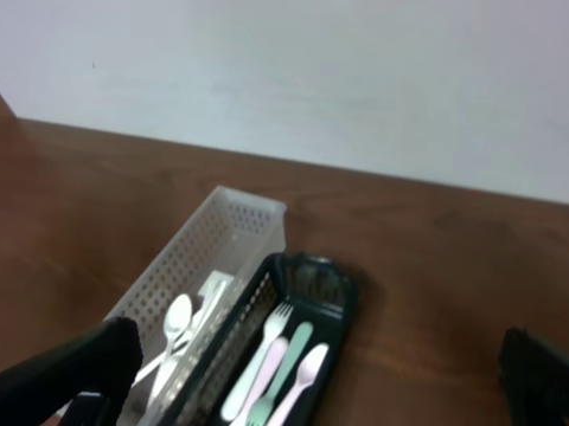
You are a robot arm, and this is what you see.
the spot at pixel (x=208, y=406) depth (centimetres)	44.5
dist the spot at pixel (x=332, y=286) to the spot at pixel (x=217, y=86) (centimetres)	42.5
depth difference (the spot at pixel (x=217, y=86) farther than the spot at pixel (x=498, y=406)) (centimetres)	28.4
the spot at pixel (x=449, y=198) or the spot at pixel (x=332, y=286) in front	spot at pixel (x=332, y=286)
the spot at pixel (x=362, y=142) distance to camera (centimetres)	66.5
the spot at pixel (x=248, y=77) camera depth (centimetres)	65.6
real distance the spot at pixel (x=449, y=198) to the spot at pixel (x=498, y=406) (centimetres)	33.5
the spot at pixel (x=248, y=77) distance from the spot at pixel (x=362, y=142) (centimetres)	22.4
